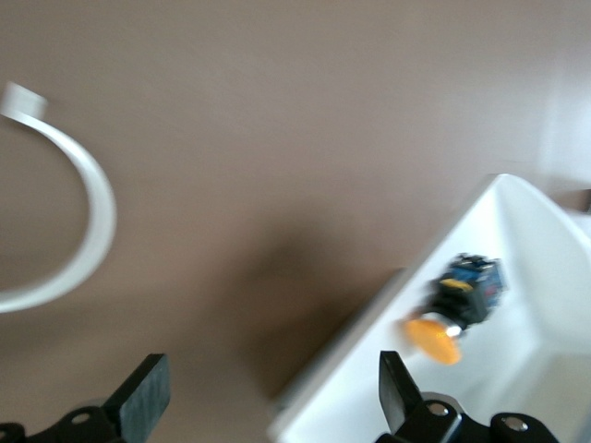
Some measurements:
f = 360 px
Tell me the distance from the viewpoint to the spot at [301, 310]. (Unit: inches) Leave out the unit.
18.6
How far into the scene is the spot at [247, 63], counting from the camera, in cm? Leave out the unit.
37.1
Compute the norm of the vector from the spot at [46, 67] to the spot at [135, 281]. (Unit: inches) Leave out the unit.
7.8
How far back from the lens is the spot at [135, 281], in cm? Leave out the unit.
35.3
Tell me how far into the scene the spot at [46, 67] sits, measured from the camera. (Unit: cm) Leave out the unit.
28.5
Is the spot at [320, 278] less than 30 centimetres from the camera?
Nope
